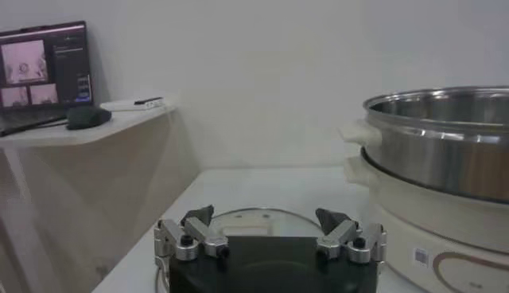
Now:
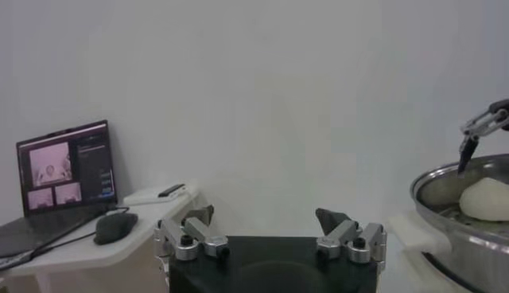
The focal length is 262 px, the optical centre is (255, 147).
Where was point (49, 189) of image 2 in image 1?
[24, 88]
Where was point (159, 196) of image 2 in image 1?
[135, 103]
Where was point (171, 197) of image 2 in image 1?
[147, 106]
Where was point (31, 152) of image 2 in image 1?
[3, 46]
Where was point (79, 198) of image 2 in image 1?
[55, 100]
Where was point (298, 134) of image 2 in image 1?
[278, 59]
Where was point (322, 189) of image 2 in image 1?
[293, 117]
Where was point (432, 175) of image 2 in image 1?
[388, 98]
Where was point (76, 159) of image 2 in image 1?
[52, 60]
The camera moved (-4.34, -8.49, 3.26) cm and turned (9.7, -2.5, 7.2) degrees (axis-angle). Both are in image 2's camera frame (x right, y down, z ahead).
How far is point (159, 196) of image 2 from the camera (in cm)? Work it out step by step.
In image 1: (135, 103)
Lens distortion: small
Without the rotation = (135, 103) rotated by (-9.7, 2.5, -7.2) degrees = (148, 162)
Disparity in y = 162 - 196 = -34 px
Pixels from centre = 162 - 147 = 15 px
Depth = (focal length * move down - pixels from centre * move ahead) / disparity = (262 * (-8.49) - 15 * 3.26) / (-34) = (-2224.38 - 48.9) / (-34) = -2273.28 / (-34) = 66.9 cm
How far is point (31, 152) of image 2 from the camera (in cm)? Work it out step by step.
In image 1: (3, 46)
Lens distortion: small
Without the rotation = (3, 46) rotated by (-9.7, 2.5, -7.2) degrees = (26, 126)
Disparity in y = 126 - 152 = -26 px
Pixels from centre = 126 - 147 = -21 px
Depth = (focal length * move down - pixels from centre * move ahead) / disparity = (262 * (-8.49) - (-21) * 3.26) / (-26) = (-2224.38 - (-68.46)) / (-26) = -2155.92 / (-26) = 82.9 cm
